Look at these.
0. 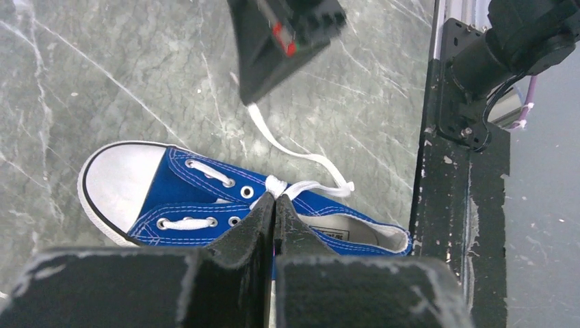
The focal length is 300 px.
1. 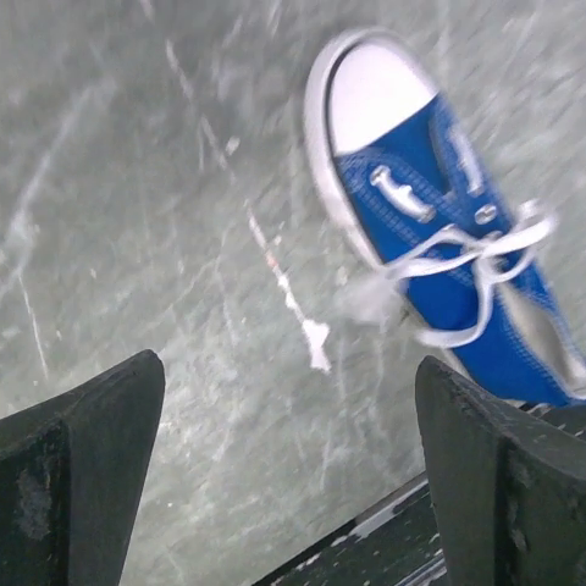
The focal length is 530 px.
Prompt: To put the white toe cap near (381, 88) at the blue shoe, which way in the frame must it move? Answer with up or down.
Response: down

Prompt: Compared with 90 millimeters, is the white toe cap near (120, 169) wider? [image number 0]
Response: no

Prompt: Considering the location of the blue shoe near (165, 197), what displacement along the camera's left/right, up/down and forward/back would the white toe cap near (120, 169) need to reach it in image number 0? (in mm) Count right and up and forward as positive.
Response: (33, -21, 3)

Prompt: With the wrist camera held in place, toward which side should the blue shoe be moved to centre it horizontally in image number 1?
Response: left

